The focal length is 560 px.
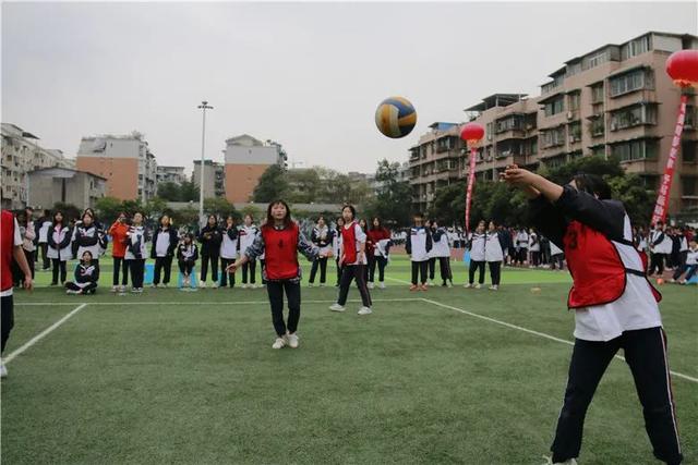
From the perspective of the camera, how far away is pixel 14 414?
4.32 m

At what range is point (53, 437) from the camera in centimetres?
385

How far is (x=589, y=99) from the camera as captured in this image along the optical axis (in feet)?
154

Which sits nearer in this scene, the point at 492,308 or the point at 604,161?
the point at 492,308

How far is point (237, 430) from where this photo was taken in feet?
13.3

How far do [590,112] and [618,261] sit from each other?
1901 inches

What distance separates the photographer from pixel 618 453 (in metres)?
3.72

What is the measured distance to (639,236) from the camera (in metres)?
22.1

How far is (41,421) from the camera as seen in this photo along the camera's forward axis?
4160 millimetres

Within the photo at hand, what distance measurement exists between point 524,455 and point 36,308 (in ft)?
30.1

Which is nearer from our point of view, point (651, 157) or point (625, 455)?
point (625, 455)

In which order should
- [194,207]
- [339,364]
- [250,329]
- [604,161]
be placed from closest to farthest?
1. [339,364]
2. [250,329]
3. [604,161]
4. [194,207]

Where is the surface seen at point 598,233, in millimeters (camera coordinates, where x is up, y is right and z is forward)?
(-6, 1453, 3258)

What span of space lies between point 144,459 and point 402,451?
1.66m

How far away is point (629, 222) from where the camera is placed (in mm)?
3408

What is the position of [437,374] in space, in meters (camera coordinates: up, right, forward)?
(-1.44, 0.90, 5.69)

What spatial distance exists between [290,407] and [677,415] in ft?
10.1

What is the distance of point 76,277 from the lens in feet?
40.3

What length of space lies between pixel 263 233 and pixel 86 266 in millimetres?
7153

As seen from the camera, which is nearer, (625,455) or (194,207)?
(625,455)

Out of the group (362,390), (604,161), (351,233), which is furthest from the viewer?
(604,161)

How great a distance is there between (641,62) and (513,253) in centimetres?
2566

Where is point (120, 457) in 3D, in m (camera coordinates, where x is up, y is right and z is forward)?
(-1.43, -1.45, 3.54)
